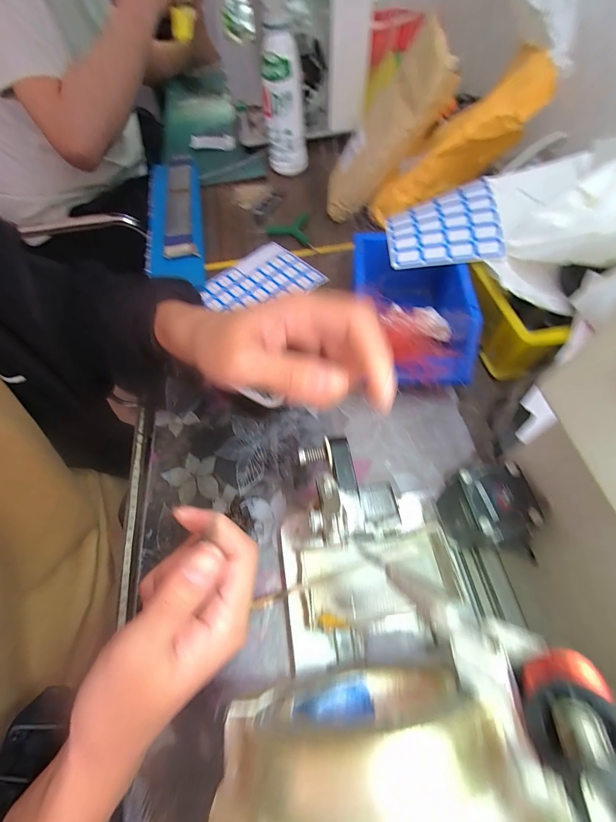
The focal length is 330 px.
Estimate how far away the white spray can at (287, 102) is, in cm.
55.0
